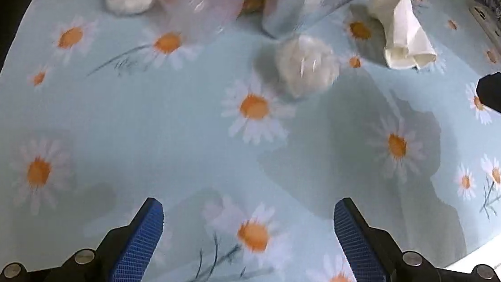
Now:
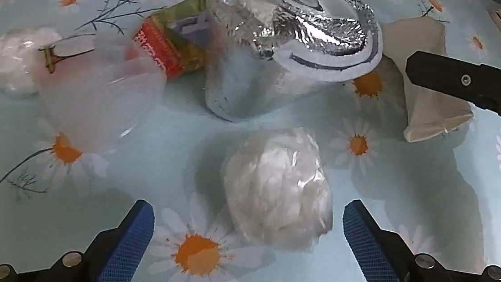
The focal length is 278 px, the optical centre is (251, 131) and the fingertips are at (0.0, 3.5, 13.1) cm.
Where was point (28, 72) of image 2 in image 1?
out of view
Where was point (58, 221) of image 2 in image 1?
[154, 86]
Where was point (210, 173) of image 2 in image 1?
[264, 62]
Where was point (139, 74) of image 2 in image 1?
out of view
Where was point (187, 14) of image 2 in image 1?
out of view
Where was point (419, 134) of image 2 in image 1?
[398, 64]
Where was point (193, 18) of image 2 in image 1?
out of view
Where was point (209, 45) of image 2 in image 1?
out of view
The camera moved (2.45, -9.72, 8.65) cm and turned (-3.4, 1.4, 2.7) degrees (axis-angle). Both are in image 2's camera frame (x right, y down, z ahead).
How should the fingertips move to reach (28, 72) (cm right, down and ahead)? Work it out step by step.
In image 1: out of view, so can't triangulate
Estimated depth: about 12.0 cm
Right of the camera: about -13.0 cm
Down from the camera: about -3.4 cm
From the fingertips = (right, down, depth) - fingertips = (-13.0, -3.4, 12.0) - (0.0, 3.5, 13.1) = (-13.0, -6.9, -1.1) cm
Would the fingertips close on that exact spot? no
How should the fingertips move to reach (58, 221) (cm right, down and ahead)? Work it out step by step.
In image 1: (154, 86)
Lens distortion: too large to triangulate
Estimated depth: about 12.4 cm
Right of the camera: about -11.0 cm
Down from the camera: about 5.2 cm
From the fingertips = (right, down, depth) - fingertips = (-11.0, 5.2, 12.4) - (0.0, 3.5, 13.1) = (-11.0, 1.7, -0.7) cm
Would the fingertips close on that exact spot? no
